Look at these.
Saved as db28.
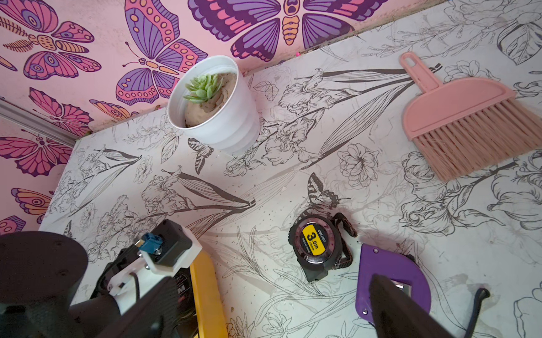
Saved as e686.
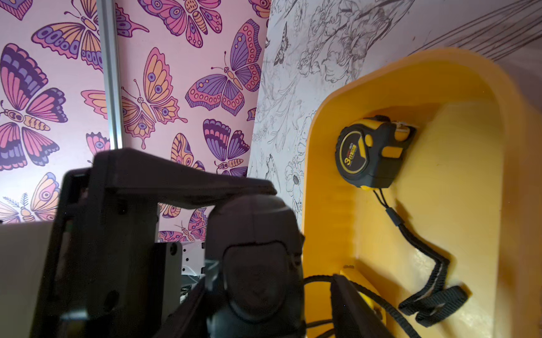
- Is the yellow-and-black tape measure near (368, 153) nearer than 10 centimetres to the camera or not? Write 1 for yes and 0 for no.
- 0
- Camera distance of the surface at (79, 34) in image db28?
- It's 43.6 centimetres away.
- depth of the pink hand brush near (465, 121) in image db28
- Looks like 25.8 centimetres.
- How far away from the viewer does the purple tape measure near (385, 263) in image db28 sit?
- Looks like 22.0 centimetres.
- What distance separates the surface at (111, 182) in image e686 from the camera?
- The surface at (111, 182) in image e686 sits about 7.9 centimetres away.
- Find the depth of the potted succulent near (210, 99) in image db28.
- About 31.9 centimetres from the camera.
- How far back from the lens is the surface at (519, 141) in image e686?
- 8.0 centimetres, roughly.
